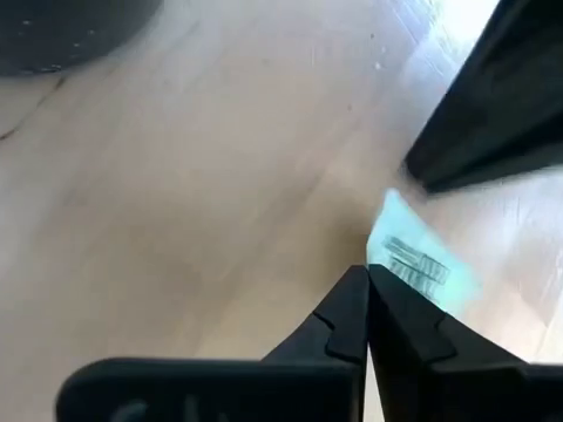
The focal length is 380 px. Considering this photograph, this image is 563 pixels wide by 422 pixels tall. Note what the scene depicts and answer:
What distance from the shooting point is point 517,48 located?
109mm

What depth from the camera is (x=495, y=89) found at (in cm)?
11.4

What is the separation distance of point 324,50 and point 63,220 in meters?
0.097

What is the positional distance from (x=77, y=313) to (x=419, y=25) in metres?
0.161

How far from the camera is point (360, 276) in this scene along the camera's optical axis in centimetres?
9.5

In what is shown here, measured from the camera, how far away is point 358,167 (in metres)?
0.137

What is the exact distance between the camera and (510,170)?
0.400 ft

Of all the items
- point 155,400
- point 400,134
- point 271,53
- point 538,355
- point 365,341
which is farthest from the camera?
point 538,355

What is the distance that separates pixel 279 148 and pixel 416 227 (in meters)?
0.064

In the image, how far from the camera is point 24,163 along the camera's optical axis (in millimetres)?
94

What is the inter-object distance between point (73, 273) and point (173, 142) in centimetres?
4.2

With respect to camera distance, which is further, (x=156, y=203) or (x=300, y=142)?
(x=300, y=142)

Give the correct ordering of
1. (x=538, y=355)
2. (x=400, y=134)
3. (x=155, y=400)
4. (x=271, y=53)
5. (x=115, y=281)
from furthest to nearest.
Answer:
(x=538, y=355), (x=400, y=134), (x=271, y=53), (x=115, y=281), (x=155, y=400)

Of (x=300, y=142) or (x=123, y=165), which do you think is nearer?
(x=123, y=165)

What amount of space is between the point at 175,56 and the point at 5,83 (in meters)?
0.040

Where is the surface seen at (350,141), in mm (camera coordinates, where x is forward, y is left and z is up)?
(136, -25, 25)

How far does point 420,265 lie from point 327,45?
3.50 inches

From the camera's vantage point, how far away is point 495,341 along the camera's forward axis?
0.168m

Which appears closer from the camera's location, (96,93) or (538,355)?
(96,93)

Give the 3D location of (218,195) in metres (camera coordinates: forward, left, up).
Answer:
(0.114, 0.018, 0.005)

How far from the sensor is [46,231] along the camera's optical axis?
3.76 inches

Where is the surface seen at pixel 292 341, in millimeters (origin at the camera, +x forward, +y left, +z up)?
(63, -2, -22)

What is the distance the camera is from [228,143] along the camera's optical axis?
117 mm
